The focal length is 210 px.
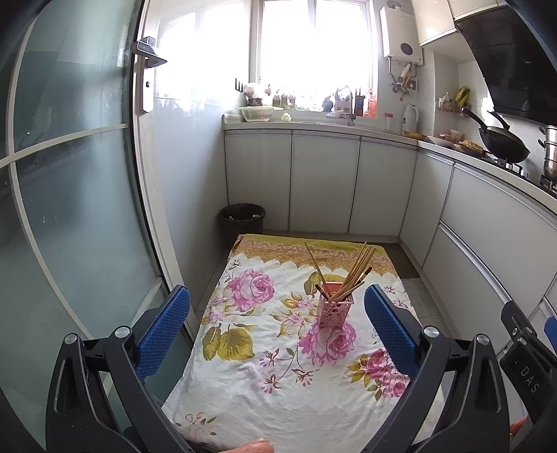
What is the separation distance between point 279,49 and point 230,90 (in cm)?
75.8

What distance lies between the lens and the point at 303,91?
1541 millimetres

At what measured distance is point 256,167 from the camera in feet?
4.097

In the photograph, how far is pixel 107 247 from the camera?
294 mm

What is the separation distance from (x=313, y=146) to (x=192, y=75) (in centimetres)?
75.9

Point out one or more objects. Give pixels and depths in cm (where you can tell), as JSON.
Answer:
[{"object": "black waste bin", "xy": [243, 221], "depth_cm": 107.4}, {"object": "glass door", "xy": [70, 209]}, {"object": "pink perforated utensil holder", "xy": [335, 307], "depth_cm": 47.7}, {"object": "floral tablecloth", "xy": [279, 348], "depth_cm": 45.5}]

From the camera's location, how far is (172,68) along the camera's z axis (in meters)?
0.516

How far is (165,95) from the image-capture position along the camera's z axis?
1.752 feet

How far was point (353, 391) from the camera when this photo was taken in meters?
0.340

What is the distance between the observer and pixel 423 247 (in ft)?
3.439

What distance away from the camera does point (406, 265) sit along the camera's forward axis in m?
1.222

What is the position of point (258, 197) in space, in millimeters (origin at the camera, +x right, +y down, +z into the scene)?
(-126, -194, 1334)

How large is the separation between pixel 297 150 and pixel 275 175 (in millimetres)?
202

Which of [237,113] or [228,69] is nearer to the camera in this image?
[228,69]

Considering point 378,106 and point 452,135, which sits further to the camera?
point 378,106

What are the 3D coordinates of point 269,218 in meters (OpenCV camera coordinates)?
(-0.061, -0.063, 1.400)

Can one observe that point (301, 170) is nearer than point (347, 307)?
No

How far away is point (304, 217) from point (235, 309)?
91.7 centimetres
